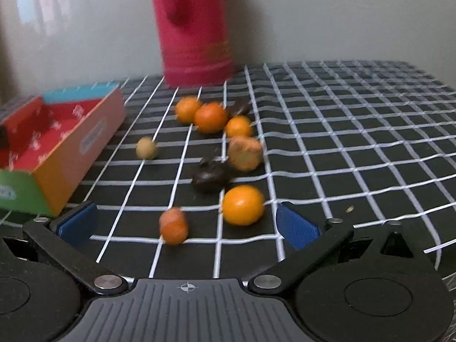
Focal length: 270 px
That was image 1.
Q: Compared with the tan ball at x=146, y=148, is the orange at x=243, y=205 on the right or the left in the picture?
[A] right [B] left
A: [A] right
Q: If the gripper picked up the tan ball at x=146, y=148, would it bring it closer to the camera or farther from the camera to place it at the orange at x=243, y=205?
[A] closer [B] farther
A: [A] closer
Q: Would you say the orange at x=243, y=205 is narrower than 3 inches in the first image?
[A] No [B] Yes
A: [B] Yes
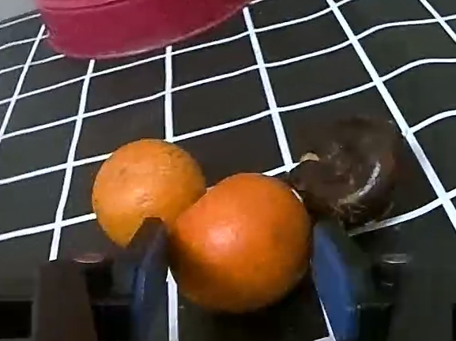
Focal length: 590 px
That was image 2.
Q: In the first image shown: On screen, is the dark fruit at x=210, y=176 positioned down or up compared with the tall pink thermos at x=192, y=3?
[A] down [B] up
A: [A] down
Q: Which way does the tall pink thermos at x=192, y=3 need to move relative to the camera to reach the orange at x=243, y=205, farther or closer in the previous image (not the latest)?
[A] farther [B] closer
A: [B] closer
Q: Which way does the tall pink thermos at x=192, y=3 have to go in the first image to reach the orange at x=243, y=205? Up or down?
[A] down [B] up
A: [A] down
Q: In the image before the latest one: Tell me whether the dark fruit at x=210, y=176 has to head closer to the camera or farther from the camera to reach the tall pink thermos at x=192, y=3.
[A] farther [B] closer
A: [A] farther
